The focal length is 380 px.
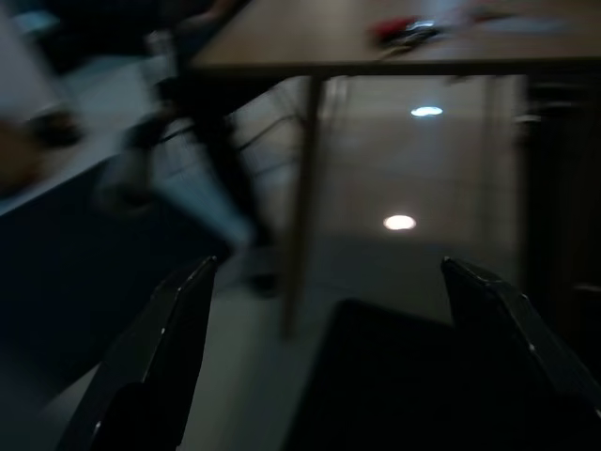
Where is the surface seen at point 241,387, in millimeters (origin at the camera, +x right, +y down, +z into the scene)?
(-152, 387, 920)

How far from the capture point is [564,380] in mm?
67

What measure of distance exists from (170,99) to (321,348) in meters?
0.691

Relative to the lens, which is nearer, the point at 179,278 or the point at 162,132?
the point at 179,278

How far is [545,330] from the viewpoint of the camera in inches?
3.01

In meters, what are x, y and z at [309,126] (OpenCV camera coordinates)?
(0.007, -0.171, 0.659)

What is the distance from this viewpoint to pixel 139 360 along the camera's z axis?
68 millimetres

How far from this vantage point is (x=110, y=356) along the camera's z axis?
0.227ft

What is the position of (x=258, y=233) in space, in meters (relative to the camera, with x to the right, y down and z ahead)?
(-0.137, 0.022, 1.136)

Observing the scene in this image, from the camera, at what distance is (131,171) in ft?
2.698

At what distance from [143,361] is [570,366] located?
0.077 meters

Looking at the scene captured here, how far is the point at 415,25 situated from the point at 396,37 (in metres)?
0.034

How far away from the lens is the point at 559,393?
0.215 feet

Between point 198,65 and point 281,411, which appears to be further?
point 281,411

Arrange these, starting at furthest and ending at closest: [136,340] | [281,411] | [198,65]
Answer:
1. [281,411]
2. [198,65]
3. [136,340]

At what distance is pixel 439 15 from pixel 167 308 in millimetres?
541

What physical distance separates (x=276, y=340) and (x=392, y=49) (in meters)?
0.778

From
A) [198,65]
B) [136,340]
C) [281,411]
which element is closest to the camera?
[136,340]

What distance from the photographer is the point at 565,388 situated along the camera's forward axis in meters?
0.066

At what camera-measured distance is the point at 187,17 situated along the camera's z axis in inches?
42.35

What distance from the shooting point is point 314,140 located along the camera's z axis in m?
0.682

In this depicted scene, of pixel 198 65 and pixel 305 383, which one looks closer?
pixel 198 65

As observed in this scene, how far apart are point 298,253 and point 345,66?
1.553 feet
